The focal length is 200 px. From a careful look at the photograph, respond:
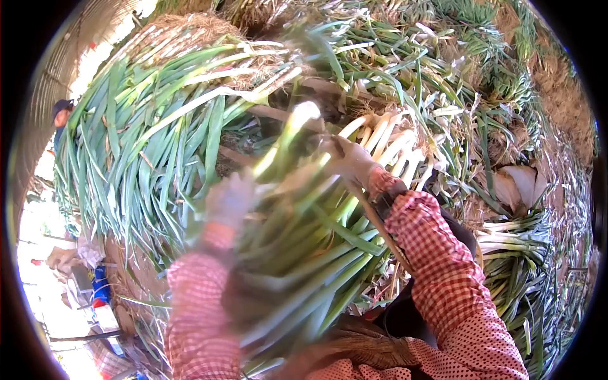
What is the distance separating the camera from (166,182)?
17.67 inches

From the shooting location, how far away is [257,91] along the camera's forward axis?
54.8 centimetres

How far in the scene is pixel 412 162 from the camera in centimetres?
49.3

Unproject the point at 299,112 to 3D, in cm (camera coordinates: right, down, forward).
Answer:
(-3.1, -24.2, 48.7)

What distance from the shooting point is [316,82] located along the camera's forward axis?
0.603 metres

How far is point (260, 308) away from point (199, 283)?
0.559 feet

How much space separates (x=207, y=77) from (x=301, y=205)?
471 millimetres

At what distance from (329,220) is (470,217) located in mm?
694

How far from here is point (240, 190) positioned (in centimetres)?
34.6

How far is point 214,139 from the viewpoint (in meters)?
0.494

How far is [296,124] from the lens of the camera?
0.479 meters

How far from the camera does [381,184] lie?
30.4cm

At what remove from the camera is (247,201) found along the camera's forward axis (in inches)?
14.02

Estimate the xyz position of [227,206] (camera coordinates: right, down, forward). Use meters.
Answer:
(-0.153, 0.009, 0.335)

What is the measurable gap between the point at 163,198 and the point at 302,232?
16.51 inches

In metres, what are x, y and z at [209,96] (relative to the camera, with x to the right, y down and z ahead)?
(-0.300, -0.314, 0.458)

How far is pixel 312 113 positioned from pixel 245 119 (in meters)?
0.470
